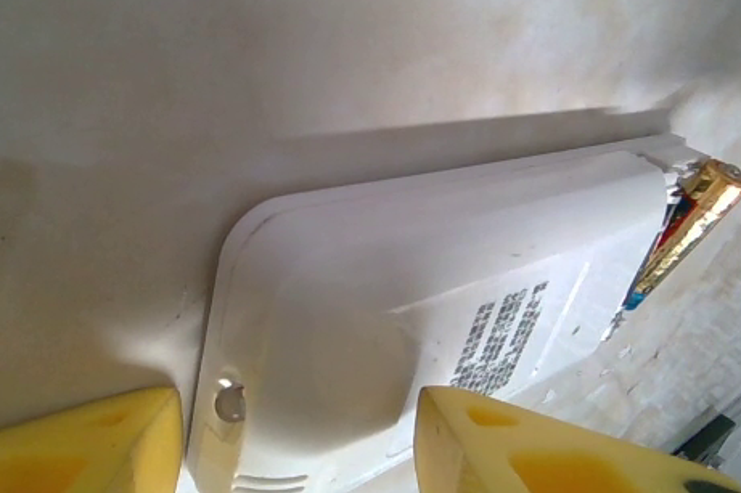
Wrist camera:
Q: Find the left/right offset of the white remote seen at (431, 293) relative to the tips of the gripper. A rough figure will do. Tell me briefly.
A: 18 mm right or so.
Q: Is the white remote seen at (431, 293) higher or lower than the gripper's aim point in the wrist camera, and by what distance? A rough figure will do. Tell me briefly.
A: Move 22 mm up.
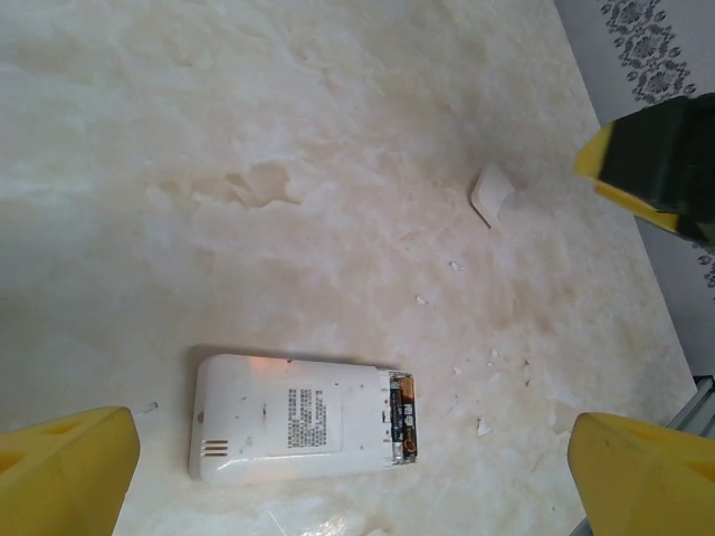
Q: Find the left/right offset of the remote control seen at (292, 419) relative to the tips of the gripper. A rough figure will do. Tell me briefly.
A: 27 mm left or so.
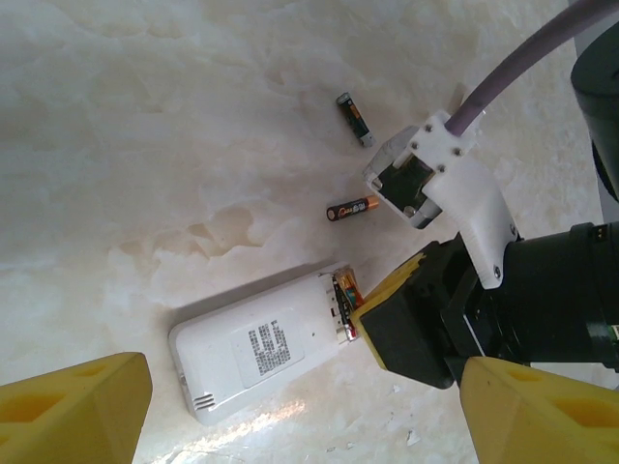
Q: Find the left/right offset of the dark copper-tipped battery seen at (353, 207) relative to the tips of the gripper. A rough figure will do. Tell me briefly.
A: 33 mm right or so.
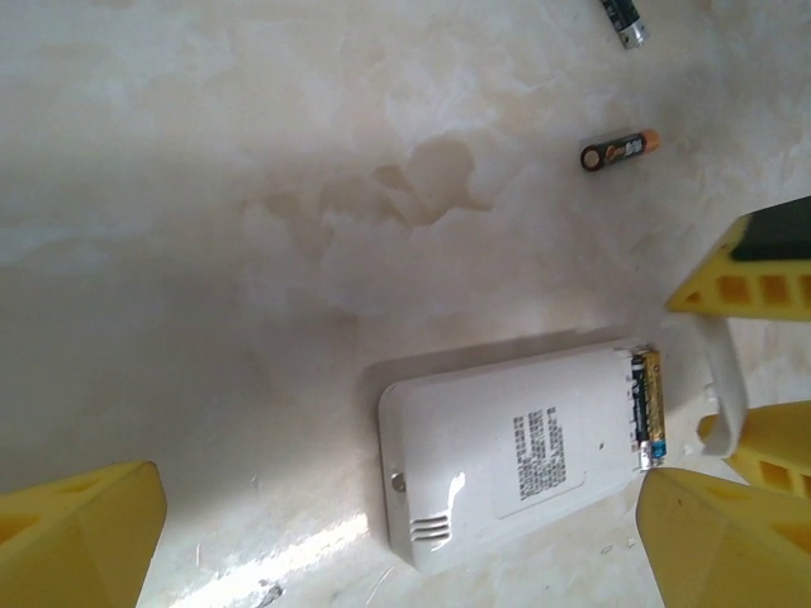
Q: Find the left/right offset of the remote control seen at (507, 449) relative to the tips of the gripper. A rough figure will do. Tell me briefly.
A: 32 mm right or so.
